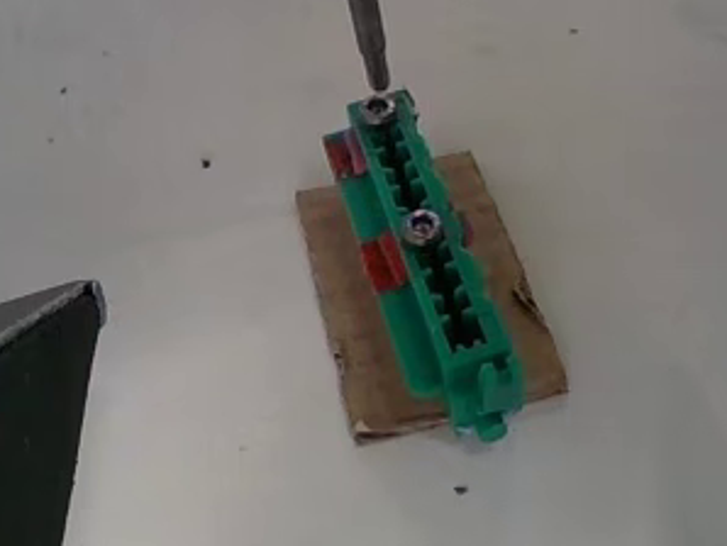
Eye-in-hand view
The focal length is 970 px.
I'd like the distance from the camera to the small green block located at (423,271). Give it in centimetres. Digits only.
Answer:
11.9
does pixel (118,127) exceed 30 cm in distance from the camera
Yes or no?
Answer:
No.
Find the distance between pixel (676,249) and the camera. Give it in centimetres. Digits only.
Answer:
13.5
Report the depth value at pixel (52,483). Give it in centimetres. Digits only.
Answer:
8.9
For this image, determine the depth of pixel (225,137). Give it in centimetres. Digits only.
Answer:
15.1
